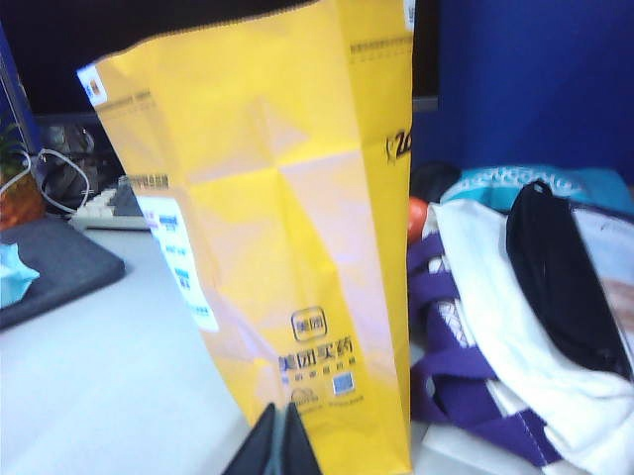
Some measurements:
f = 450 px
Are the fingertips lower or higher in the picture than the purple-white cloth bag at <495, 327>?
lower

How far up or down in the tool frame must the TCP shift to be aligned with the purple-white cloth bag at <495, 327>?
15.5 centimetres down

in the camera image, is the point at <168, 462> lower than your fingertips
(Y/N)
Y

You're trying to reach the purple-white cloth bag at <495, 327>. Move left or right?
right

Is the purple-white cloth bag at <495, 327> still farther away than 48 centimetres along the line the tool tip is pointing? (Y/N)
N

